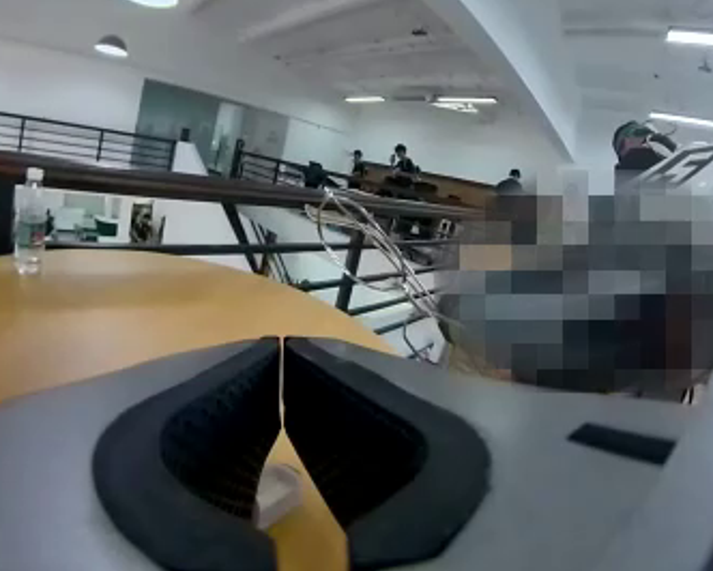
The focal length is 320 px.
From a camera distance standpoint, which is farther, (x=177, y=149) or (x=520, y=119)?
(x=520, y=119)

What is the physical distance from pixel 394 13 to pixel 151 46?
436.4cm

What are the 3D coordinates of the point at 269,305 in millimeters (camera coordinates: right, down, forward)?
(-204, 54, 776)

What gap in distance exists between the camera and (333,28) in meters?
4.192

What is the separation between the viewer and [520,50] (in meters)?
2.353

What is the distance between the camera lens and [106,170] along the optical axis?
25.59 inches

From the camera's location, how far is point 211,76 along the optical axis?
190.76 inches

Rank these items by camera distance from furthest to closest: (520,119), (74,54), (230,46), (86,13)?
(520,119), (230,46), (74,54), (86,13)

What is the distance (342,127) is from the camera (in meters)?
7.093

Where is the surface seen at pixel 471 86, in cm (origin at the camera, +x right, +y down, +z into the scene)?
(245.9, -369.7, 558.4)

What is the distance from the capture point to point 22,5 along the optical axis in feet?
6.789

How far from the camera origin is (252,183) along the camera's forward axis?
1.028 meters

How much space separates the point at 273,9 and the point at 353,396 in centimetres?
593.4

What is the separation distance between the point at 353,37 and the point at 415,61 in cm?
124.2

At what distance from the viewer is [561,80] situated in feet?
12.996

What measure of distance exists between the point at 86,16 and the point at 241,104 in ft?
11.390

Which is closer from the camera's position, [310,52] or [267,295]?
[267,295]

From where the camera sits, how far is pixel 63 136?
381.1 centimetres

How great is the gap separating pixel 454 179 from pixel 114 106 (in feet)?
22.267

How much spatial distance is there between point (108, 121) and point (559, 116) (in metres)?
7.515

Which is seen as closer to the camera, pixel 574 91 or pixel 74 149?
pixel 74 149

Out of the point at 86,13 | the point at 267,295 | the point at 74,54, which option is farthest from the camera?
the point at 74,54

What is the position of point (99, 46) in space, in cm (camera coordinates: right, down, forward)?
(-375.1, -334.6, 289.0)
